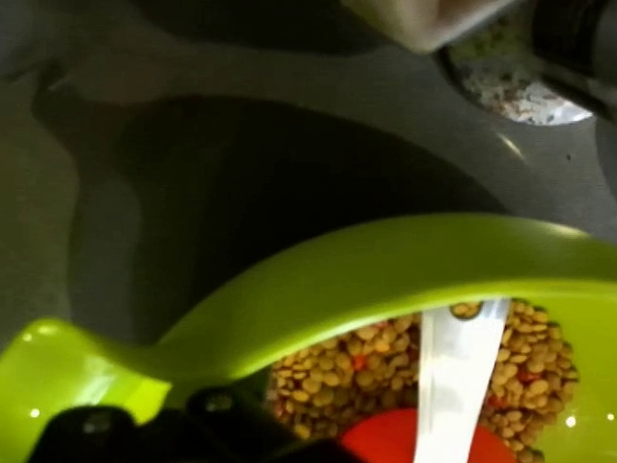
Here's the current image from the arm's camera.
- I'd like to know the distance between the spot at pixel column 199, row 144 and the spot at pixel column 464, row 206. Report lengths in cm. Digits only.
= 7.9
- What's the depth to the spot at pixel column 222, row 50 (cm)? Digits only.
= 18.0
- Is the spot at pixel column 488, row 274 farther from the camera than the spot at pixel column 468, row 333, or is it the other way around?
= spot at pixel column 468, row 333
- What's the camera-distance offset of the spot at pixel column 199, row 144 beyond the spot at pixel column 323, row 261 (cm)? Digits only.
= 5.1
- Distance of the spot at pixel column 464, row 206 from the lens (cm)? Digits only.
= 20.8
- From the camera, how far is the spot at pixel column 159, row 236 (cm)? Digits only.
= 20.0
- I'd like to know the distance between the spot at pixel column 159, row 236 and the spot at pixel column 468, row 333. Report lengths in cm. Digits only.
= 8.9
